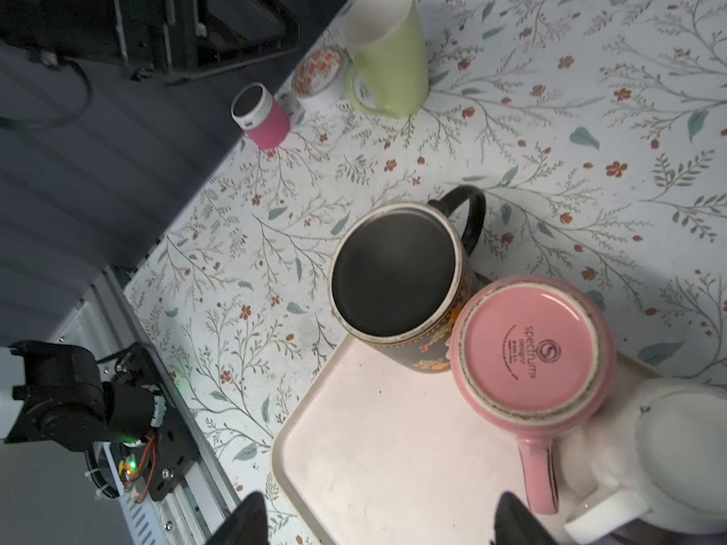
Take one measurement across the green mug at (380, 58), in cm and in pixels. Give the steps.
Real span ≈ 8.2 cm
Edges: (353, 60), (426, 57)
Span in pixels = √((426 − 353)² + (60 − 57)²) = 73 px
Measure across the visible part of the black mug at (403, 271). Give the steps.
Real span ≈ 10.3 cm
Edges: (378, 348), (427, 203)
Span in pixels = √((427 − 378)² + (348 − 203)²) = 153 px
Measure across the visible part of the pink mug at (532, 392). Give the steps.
Real span ≈ 7.4 cm
Edges: (487, 420), (614, 344)
Span in pixels = √((614 − 487)² + (420 − 344)²) = 148 px
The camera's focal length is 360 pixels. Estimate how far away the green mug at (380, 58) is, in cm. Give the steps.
Depth = focal length × real span ÷ span in pixels = 360 × 8.2 ÷ 73 = 40.4 cm
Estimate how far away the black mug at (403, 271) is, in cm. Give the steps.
Depth = focal length × real span ÷ span in pixels = 360 × 10.3 ÷ 153 = 24.2 cm
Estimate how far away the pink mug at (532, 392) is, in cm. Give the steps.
Depth = focal length × real span ÷ span in pixels = 360 × 7.4 ÷ 148 = 18.0 cm
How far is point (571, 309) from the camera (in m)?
0.19
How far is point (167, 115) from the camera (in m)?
0.56
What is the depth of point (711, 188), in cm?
29.1
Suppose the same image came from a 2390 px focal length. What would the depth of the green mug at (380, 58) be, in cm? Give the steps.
Depth = focal length × real span ÷ span in pixels = 2390 × 8.2 ÷ 73 = 268.5 cm
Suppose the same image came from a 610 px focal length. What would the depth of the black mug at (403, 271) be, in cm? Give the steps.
Depth = focal length × real span ÷ span in pixels = 610 × 10.3 ÷ 153 = 41.1 cm
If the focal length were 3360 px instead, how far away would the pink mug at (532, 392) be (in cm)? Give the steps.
Depth = focal length × real span ÷ span in pixels = 3360 × 7.4 ÷ 148 = 168.0 cm
